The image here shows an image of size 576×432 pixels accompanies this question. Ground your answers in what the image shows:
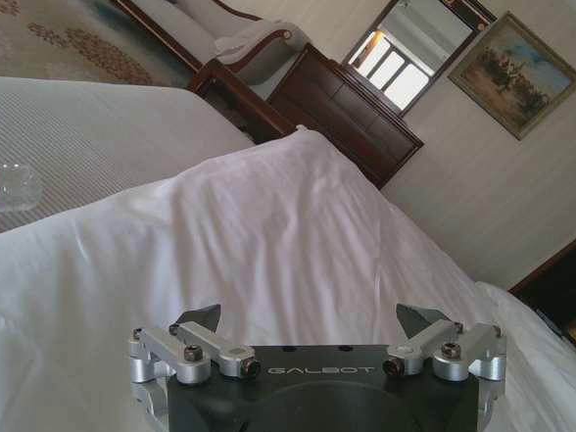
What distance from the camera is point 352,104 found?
298.6cm

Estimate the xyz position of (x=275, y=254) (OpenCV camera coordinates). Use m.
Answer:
(-0.018, 0.057, 0.572)

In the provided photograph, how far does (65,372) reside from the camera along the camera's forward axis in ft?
0.797

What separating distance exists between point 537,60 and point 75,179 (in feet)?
11.546

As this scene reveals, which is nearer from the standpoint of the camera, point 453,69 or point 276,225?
point 276,225

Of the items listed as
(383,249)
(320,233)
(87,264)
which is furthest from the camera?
(383,249)

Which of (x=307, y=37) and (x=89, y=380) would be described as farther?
(x=307, y=37)

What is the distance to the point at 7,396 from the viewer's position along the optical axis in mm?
208

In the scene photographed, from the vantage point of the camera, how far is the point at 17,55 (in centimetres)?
176.5

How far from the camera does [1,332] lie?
0.755 ft

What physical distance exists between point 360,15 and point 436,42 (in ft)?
2.161

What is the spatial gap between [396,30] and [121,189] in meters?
3.078

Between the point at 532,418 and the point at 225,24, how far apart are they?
347.3cm

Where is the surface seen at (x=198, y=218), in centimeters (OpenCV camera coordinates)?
(-11.7, 0.4, 50.3)

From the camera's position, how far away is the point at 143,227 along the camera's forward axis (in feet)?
1.322

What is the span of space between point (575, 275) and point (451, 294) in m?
2.873

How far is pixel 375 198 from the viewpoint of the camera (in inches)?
54.66

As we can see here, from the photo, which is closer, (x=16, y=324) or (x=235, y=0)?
(x=16, y=324)

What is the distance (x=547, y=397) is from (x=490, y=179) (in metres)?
2.752

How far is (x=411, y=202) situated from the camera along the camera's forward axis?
11.564 feet

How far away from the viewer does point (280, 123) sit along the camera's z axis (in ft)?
5.310

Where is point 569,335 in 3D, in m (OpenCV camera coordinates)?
(1.691, 0.718, 2.277)

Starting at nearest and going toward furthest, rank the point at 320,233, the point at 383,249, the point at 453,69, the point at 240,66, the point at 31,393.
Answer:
the point at 31,393 → the point at 320,233 → the point at 383,249 → the point at 240,66 → the point at 453,69
